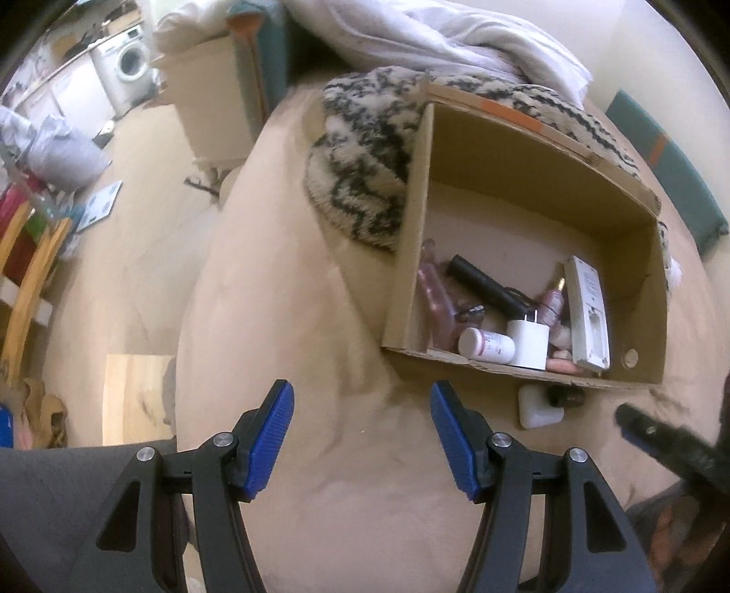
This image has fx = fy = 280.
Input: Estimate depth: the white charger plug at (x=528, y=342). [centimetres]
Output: 22.0 cm from the camera.
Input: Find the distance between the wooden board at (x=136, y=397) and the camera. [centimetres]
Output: It's roughly 47.7 cm from the lens.
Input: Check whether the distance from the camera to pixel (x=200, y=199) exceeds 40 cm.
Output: Yep
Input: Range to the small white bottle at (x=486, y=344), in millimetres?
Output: The small white bottle at (x=486, y=344) sits about 211 mm away.
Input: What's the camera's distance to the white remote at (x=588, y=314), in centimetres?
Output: Around 21.7 cm.
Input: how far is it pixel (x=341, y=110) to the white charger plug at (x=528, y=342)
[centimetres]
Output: Looks like 30.2 cm.
